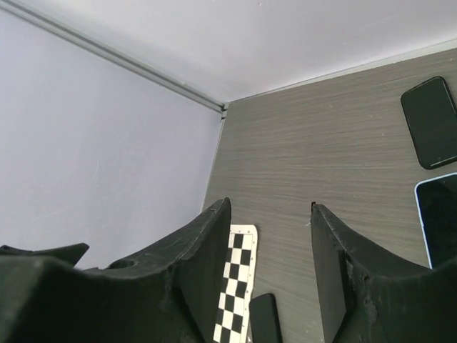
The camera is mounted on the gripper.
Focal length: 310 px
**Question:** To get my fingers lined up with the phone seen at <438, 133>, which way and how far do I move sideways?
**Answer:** Right 261 mm

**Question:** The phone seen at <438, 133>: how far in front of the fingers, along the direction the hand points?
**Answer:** 275 mm

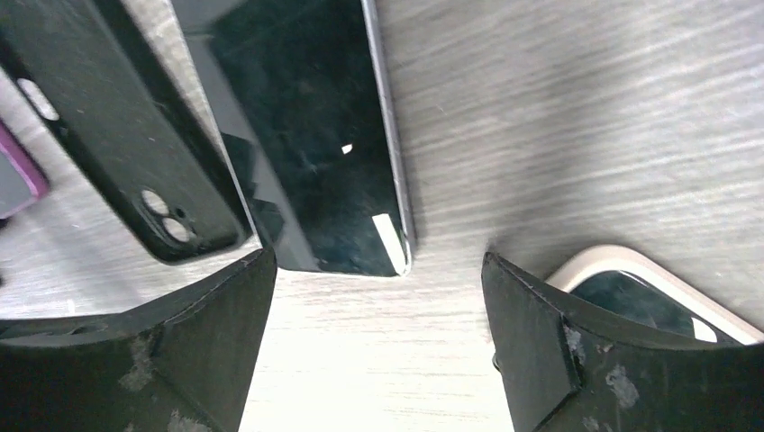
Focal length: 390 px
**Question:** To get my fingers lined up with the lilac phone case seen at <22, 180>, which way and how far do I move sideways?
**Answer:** Left 204 mm

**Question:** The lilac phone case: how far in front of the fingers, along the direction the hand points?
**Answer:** 74 mm

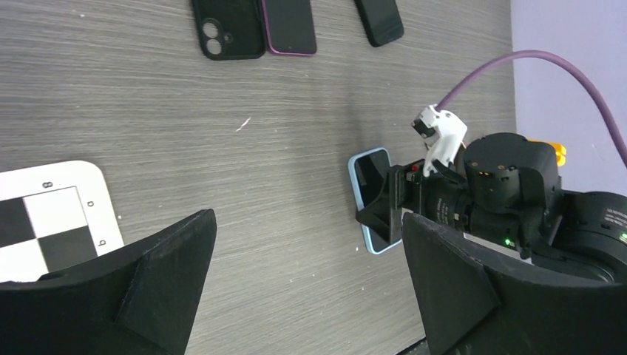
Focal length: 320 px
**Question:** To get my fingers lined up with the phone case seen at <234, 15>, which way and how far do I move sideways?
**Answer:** Left 86 mm

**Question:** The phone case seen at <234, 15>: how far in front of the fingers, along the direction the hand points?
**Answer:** 293 mm

